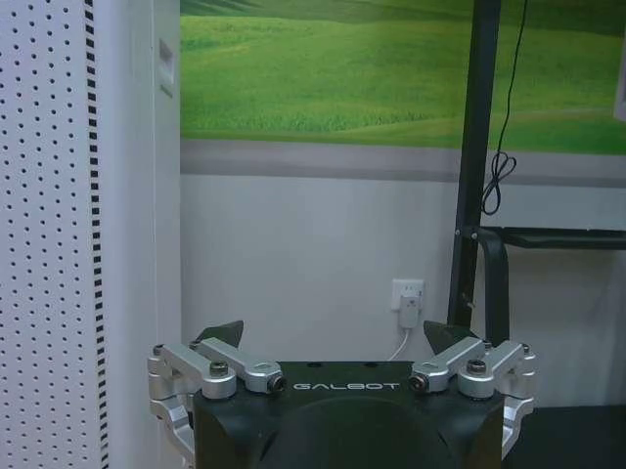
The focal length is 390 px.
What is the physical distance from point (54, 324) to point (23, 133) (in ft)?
0.71

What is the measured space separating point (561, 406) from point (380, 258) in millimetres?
661

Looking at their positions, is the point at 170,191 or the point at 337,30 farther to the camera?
the point at 337,30

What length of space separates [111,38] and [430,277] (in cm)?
85.9

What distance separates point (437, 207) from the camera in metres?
0.99

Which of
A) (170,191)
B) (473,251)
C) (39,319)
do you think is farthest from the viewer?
(473,251)

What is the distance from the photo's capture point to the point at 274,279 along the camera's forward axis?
989mm

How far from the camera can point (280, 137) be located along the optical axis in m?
0.94

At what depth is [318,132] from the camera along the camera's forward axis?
0.94 m

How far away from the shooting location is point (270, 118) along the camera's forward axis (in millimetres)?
931

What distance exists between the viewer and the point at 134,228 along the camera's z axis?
0.47 meters

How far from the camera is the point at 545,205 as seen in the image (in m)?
1.01

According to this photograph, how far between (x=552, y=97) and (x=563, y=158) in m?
0.16

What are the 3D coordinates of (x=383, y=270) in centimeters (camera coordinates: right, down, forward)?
(18.0, 7.8, 100.3)

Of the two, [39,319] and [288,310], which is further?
[288,310]

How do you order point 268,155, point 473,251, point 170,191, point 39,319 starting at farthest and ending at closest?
point 268,155 > point 473,251 > point 170,191 > point 39,319

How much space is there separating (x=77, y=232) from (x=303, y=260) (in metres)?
0.61

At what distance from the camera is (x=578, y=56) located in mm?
957

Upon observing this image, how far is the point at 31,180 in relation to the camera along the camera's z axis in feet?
1.37

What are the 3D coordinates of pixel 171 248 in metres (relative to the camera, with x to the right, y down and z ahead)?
(-0.245, 0.014, 0.658)

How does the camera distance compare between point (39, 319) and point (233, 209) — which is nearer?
point (39, 319)

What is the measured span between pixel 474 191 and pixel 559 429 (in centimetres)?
64.4

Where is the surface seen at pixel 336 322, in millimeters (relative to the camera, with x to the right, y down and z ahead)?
(59, 218, 1015)
